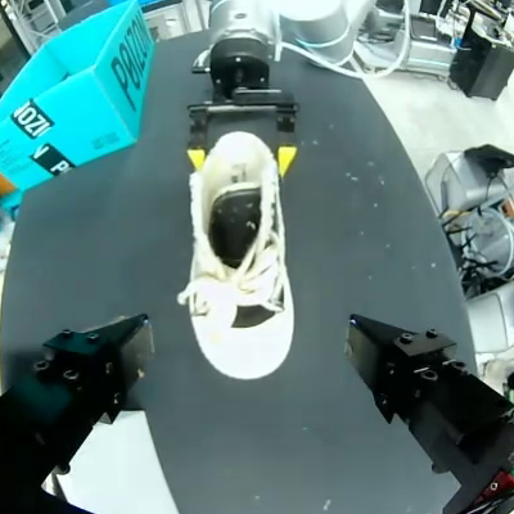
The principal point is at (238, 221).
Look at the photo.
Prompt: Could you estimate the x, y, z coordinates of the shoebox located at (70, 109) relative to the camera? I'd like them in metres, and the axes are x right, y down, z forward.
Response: (-0.252, -0.165, 0.298)

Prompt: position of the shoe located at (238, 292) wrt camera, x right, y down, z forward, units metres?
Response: (-0.007, 0.051, 0.204)

